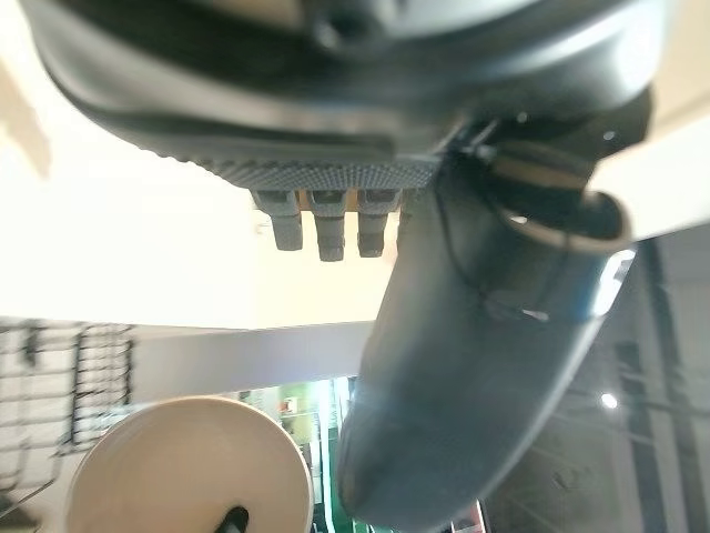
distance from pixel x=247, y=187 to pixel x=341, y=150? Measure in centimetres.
about 3.2cm
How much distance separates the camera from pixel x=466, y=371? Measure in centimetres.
about 6.6cm
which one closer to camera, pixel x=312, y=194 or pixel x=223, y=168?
pixel x=223, y=168
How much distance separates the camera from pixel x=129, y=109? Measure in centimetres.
about 5.2cm
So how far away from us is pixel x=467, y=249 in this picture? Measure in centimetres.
about 5.9cm
